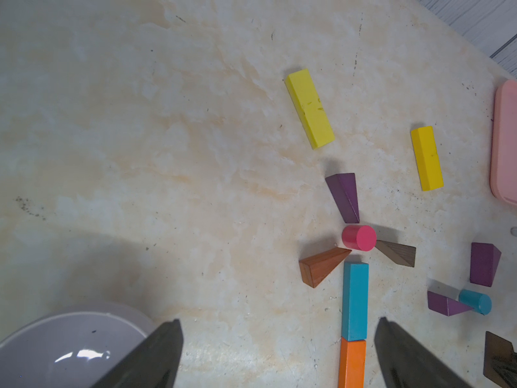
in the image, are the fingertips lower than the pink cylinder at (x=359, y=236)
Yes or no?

Yes.

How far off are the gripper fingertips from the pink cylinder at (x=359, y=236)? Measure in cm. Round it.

20 centimeters, roughly.

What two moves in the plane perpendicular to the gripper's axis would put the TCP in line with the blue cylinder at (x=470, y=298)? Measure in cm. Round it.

To line the gripper up with the blue cylinder at (x=470, y=298) in its own frame, it should move 31 centimeters right and 18 centimeters down.

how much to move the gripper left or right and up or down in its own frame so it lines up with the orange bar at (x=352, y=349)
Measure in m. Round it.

To center the orange bar at (x=352, y=349) on the tool axis, the gripper moves 0.10 meters right and 0.19 meters down.

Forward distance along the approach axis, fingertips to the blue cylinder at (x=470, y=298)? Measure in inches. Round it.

Estimated 7 inches.

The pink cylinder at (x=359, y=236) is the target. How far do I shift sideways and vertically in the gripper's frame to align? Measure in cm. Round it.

It's 10 centimeters right and 6 centimeters down in the gripper's frame.

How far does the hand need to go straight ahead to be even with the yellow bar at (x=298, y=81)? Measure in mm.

239 millimeters along the approach axis.

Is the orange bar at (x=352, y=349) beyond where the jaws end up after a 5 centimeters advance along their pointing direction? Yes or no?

yes

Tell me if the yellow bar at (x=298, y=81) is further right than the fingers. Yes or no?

yes

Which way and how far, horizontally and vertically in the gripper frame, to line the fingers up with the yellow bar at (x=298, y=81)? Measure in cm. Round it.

The alignment correction needed for the yellow bar at (x=298, y=81) in the end effector's frame is 3 centimeters right and 9 centimeters up.

